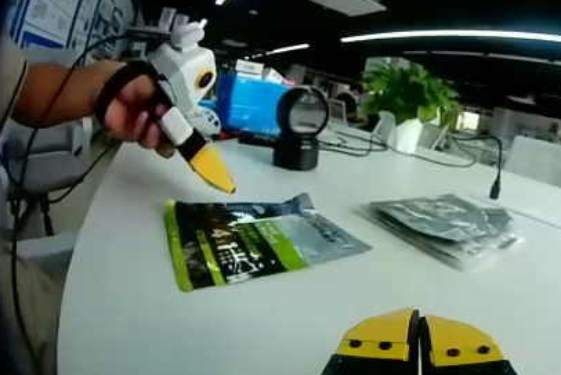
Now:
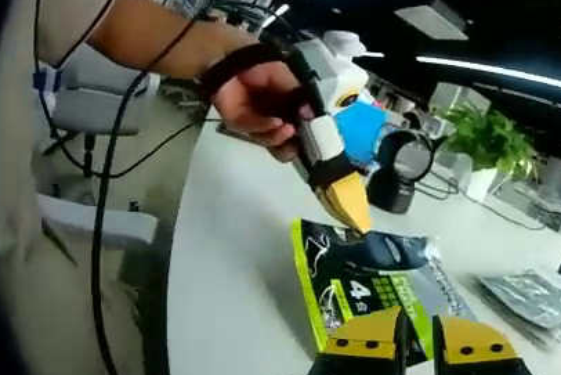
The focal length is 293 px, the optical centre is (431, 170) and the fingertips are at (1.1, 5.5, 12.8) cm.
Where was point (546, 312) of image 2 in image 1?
[458, 226]
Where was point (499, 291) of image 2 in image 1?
[398, 213]
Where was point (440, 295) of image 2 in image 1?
[309, 226]
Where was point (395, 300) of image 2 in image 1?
[256, 236]
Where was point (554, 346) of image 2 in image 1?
[468, 260]
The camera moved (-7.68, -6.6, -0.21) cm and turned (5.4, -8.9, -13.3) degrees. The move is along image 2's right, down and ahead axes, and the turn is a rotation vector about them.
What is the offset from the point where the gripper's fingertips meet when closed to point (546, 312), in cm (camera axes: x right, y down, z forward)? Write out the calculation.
Match in image 1: (458, 226)
Lens distortion: too large to triangulate
Depth ~ 29.5 cm
Right of the camera ~ 13.5 cm
Down from the camera ~ 16.5 cm
From the fingertips = (right, down, depth) - fingertips = (13.5, 16.5, 29.5) - (1.1, 5.5, 12.8) = (12.4, 11.0, 16.7) cm
Between the fingers? no
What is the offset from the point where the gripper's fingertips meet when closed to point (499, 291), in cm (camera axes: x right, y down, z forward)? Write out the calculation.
Match in image 1: (398, 213)
Lens distortion: too large to triangulate
Depth ~ 31.1 cm
Right of the camera ~ 7.9 cm
Down from the camera ~ 13.9 cm
From the fingertips = (right, down, depth) - fingertips = (7.9, 13.9, 31.1) - (1.1, 5.5, 12.8) = (6.8, 8.4, 18.3) cm
Between the fingers? no
